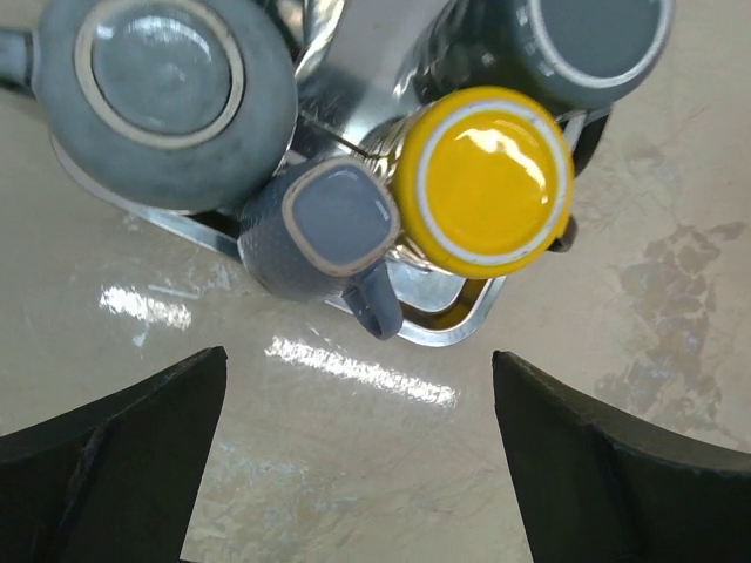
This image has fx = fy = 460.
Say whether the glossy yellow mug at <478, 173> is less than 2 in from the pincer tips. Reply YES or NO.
NO
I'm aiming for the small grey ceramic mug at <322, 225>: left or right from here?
left
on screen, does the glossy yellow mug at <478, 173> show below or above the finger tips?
above
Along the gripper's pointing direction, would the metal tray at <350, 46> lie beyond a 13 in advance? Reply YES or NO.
NO
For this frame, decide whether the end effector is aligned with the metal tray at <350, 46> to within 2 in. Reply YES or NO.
YES
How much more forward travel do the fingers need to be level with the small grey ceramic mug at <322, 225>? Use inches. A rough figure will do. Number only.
2
